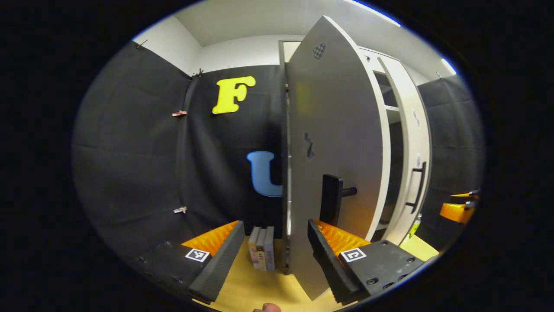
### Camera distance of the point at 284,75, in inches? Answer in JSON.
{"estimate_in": 14}

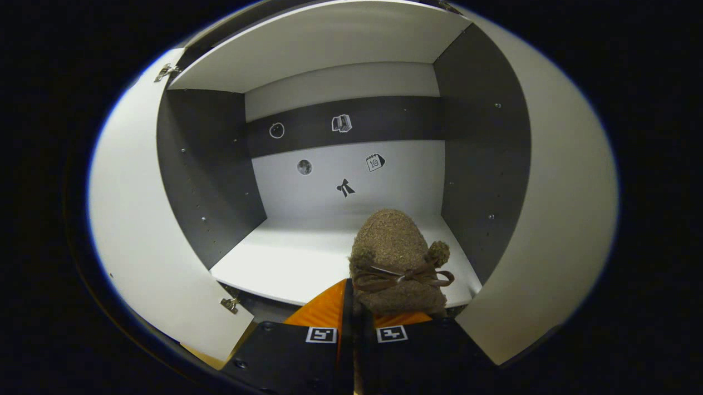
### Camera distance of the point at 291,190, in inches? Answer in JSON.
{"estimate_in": 18}

